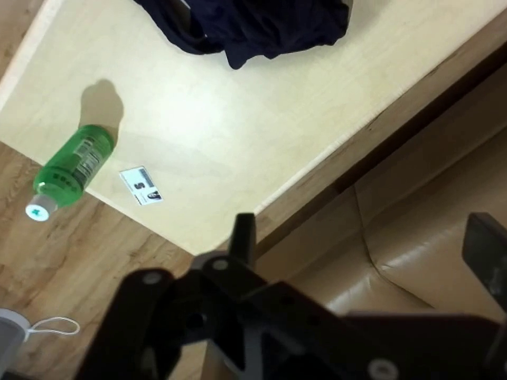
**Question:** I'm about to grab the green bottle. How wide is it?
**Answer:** 0.069 m

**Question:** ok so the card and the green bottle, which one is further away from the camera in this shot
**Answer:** the card

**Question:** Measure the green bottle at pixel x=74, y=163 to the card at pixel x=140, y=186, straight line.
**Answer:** 0.183 m

